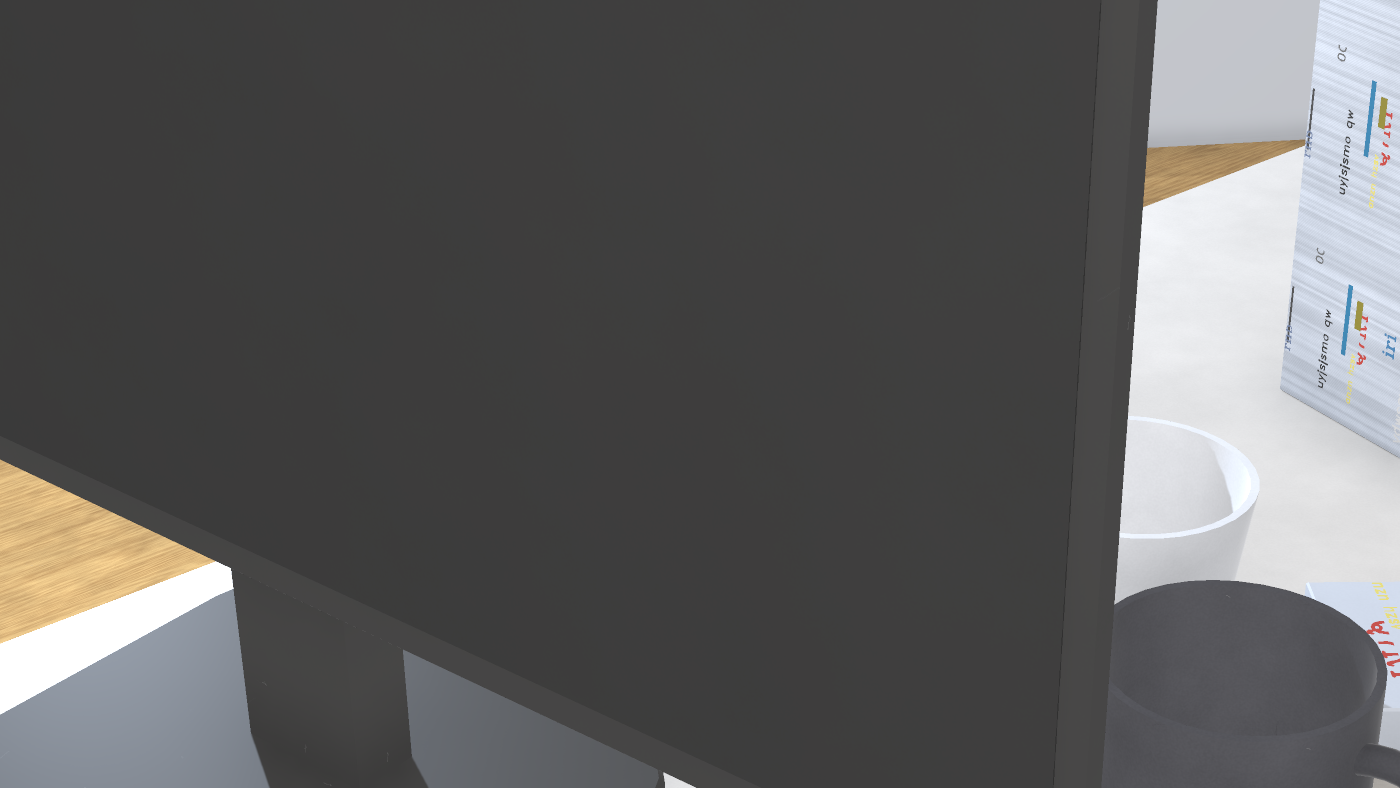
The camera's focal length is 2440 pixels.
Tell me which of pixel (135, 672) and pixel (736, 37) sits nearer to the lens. pixel (736, 37)
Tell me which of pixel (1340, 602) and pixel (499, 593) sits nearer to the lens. pixel (499, 593)
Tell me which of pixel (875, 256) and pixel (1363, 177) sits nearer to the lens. pixel (875, 256)
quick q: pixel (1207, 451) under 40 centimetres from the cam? no
